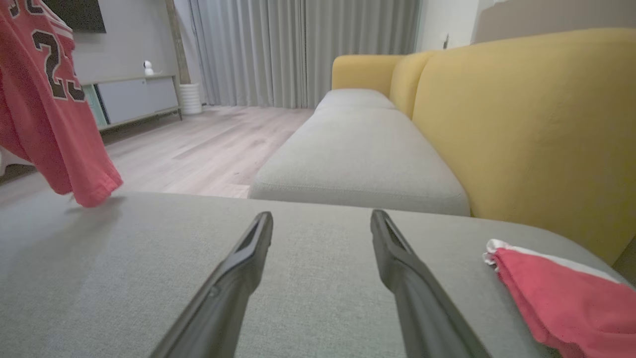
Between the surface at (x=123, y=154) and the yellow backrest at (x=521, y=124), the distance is two hundred thirty-two centimetres.
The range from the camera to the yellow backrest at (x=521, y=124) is forty-eight centimetres.
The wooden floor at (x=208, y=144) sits two hundred three centimetres from the camera.
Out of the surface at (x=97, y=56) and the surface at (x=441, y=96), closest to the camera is the surface at (x=441, y=96).
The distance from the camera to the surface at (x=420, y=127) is one hundred twenty-four centimetres.
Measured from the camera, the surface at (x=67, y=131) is thirty-two centimetres away.
